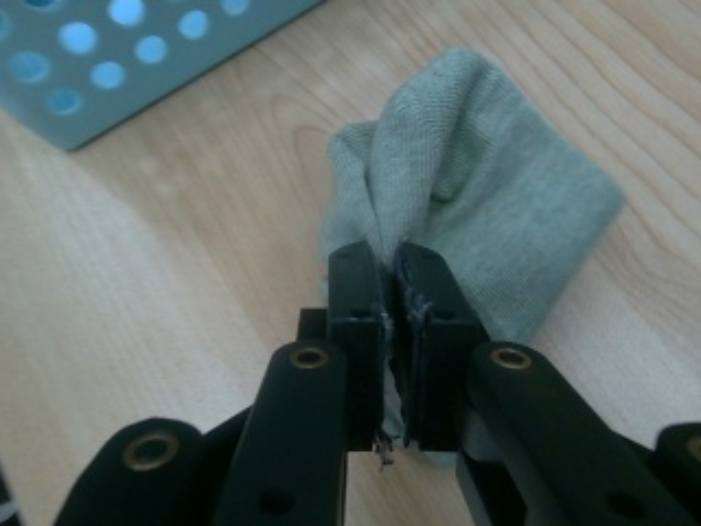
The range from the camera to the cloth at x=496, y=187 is thirteen centimetres.
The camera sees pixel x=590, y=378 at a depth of thirteen centimetres.
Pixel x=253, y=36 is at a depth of sixteen centimetres.
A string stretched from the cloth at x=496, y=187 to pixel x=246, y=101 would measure nine centimetres.
